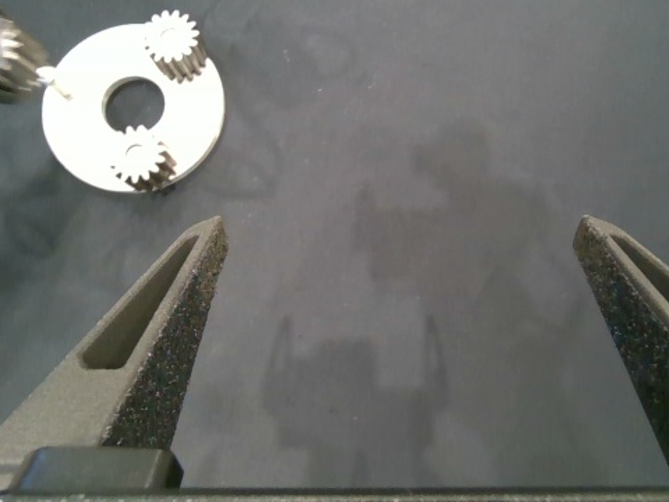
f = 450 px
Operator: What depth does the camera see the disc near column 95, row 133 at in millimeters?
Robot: Approx. 353 millimeters
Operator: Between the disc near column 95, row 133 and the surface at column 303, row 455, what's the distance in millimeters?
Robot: Approx. 285 millimeters
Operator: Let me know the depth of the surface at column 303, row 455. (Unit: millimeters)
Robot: Approx. 320 millimeters
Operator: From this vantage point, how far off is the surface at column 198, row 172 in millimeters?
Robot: Approx. 356 millimeters
